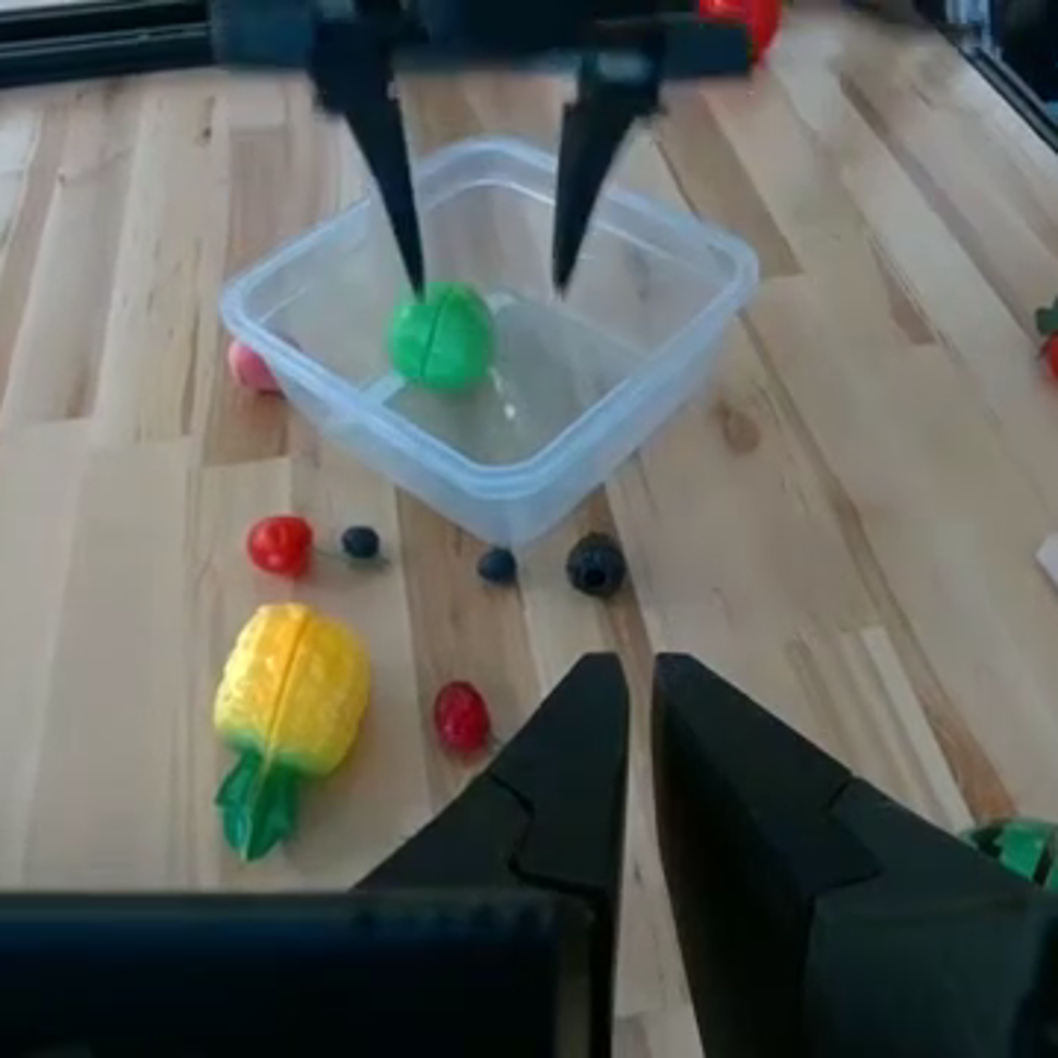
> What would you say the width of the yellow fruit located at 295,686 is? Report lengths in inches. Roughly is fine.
2 in
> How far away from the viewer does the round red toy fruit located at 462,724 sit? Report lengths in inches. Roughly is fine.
13 in
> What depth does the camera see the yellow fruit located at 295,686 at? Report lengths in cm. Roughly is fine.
31 cm
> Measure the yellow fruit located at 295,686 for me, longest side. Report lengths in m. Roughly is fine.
0.08 m
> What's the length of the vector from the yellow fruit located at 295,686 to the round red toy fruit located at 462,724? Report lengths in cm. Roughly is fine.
6 cm
